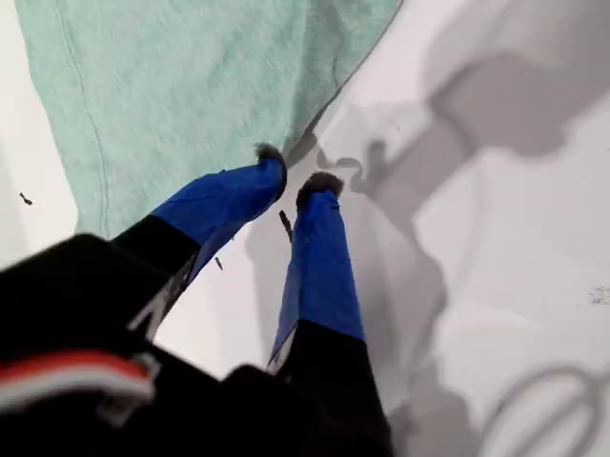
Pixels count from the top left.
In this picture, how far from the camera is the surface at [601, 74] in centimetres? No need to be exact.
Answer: 13 centimetres.
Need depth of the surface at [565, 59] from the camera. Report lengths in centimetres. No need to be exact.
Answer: 14 centimetres.
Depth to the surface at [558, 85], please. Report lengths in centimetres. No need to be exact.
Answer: 14 centimetres.
